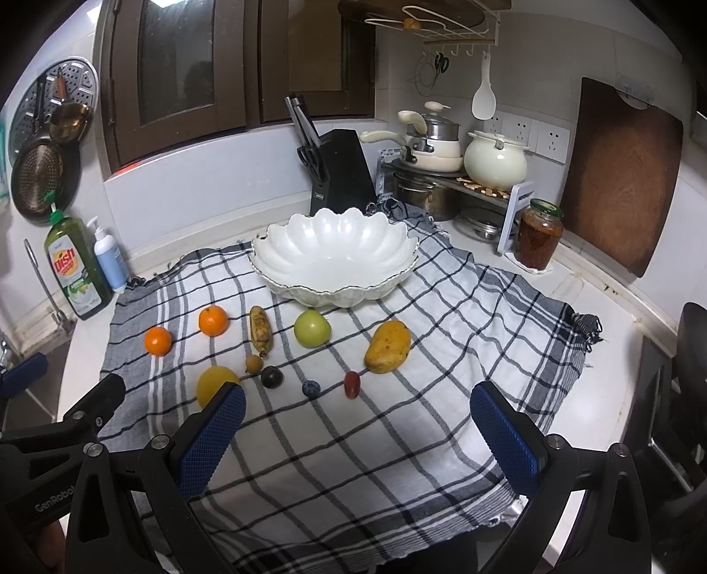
<question>From this photo, how wide is the green apple? Report lengths in m. Reply in plain English.</question>
<answer>From the image, the width of the green apple is estimated at 0.049 meters.</answer>
<question>Give me the depth of the checked cloth. Report lengths in m. Reply in plain English.</question>
<answer>From where the picture was taken, the checked cloth is about 0.260 meters away.</answer>
<question>What's the length of the vector from the red grape at (352, 383) to the dark round fruit at (271, 376)? Report lengths in m. Reply in plain English.</question>
<answer>Going straight from the red grape to the dark round fruit covers 0.096 meters.</answer>
<question>Planning a pinch grasp on the mango: how wide is it? Report lengths in m. Reply in plain English.</question>
<answer>The mango is approximately 0.048 meters in width.</answer>
<question>Need to know the nearer one: the spotted banana or the red grape. Reply in plain English.</question>
<answer>Between the spotted banana and the red grape, the one more in the foreground is the red grape.</answer>
<question>What's farther from the viewpoint: the white scalloped bowl or the green apple? Reply in plain English.</question>
<answer>Between the white scalloped bowl and the green apple, the one lying at greater depth is the white scalloped bowl.</answer>
